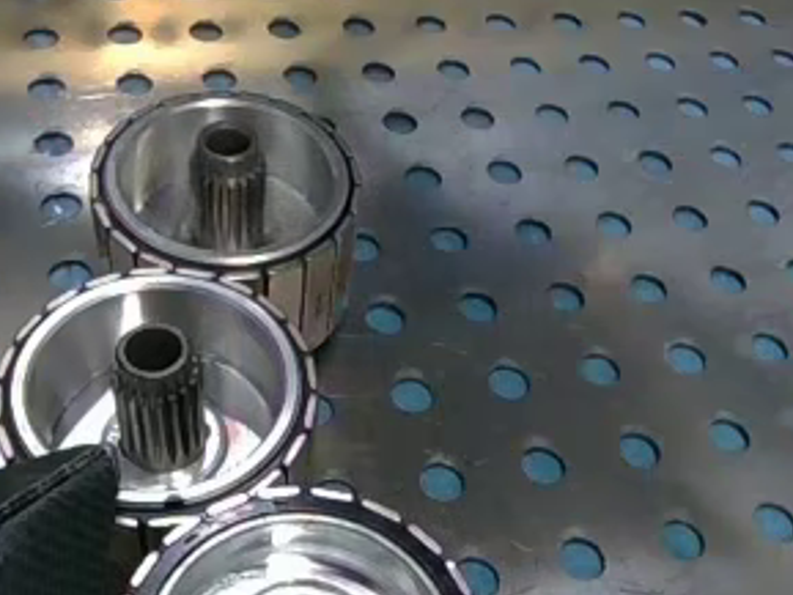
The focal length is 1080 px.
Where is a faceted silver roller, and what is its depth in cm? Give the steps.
Pixel: (234, 187)
Edges: (103, 146), (352, 247)
Size in pixels = sqrt((352 - 103)^2 + (247 - 146)^2) = 269 px
True size ≈ 3.7 cm
Depth = focal length * true size / size in pixels = 1080 * 3.7 / 269 = 14.9 cm
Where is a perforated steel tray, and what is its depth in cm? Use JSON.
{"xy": [791, 100], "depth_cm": 22.3}
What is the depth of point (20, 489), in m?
0.076
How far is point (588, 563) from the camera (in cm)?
14.3
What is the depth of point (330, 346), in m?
0.161
